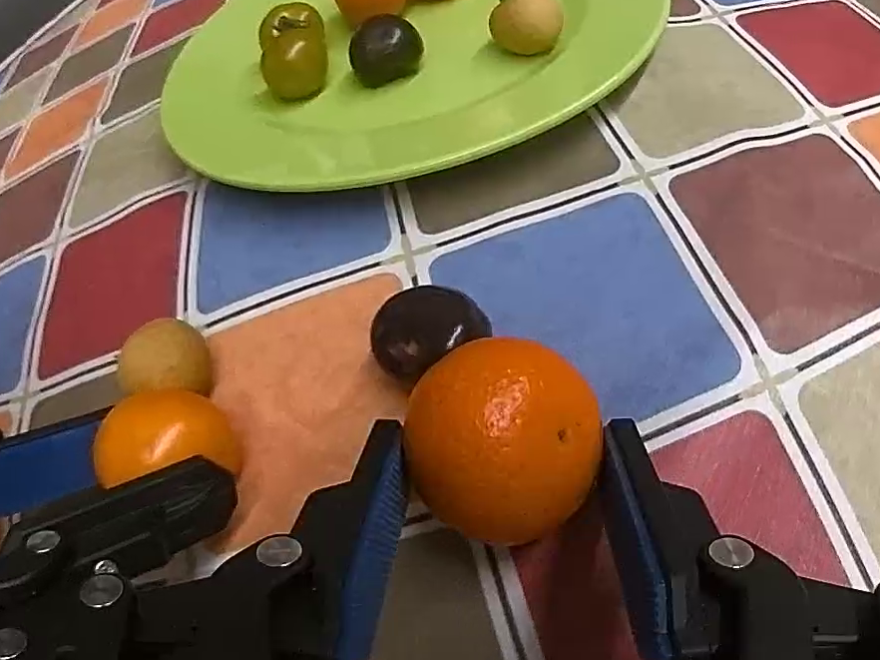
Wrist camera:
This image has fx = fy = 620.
Operator: When shrinking the frame from the left edge only, which survives the crop longest, the tan fruit at 164,354 or the glossy orange at 502,421?
Robot: the glossy orange
Operator: If the photo is flipped horizontally, on which side of the glossy orange at 502,421 would the tan fruit at 164,354 appear: left or right?
Robot: right
